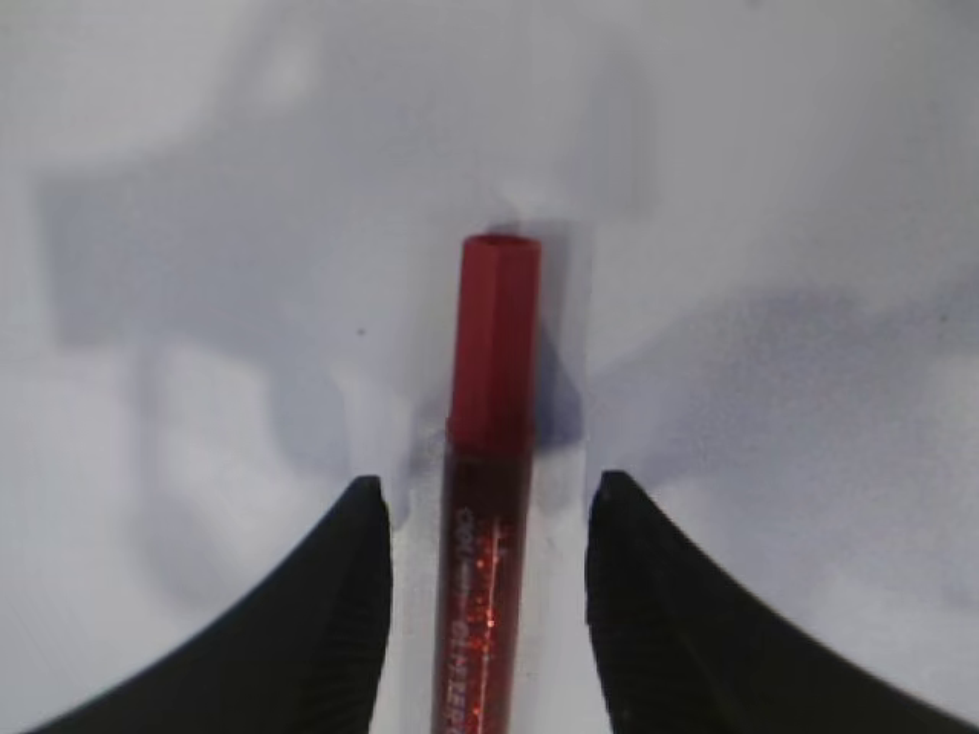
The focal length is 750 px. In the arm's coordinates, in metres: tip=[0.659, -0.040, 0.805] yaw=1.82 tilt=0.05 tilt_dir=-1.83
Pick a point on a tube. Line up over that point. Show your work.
Tube: pixel (490, 506)
Where the gripper would land: (485, 495)
Offset right in the picture ≈ 0.002 m
Offset up in the picture ≈ 0.003 m
Picture right, in the arm's axes = (cos(yaw), sin(yaw)) = (cos(1.82), sin(1.82)) = (-0.247, 0.969)
Picture up, in the arm's axes = (-sin(yaw), cos(yaw)) = (-0.969, -0.247)
Move = offset right · picture right + offset up · picture up = 0.002 · (-0.247, 0.969) + 0.003 · (-0.969, -0.247) = (-0.003, 0.001) m
Goal = tip + move = (0.659, -0.040) + (-0.003, 0.001) = (0.656, -0.039) m
Distance to move = √((-0.003)² + 0.001²) = 0.003 m
Lined up before moving (within 0.02 m)? 0.003 < 0.02, so yes
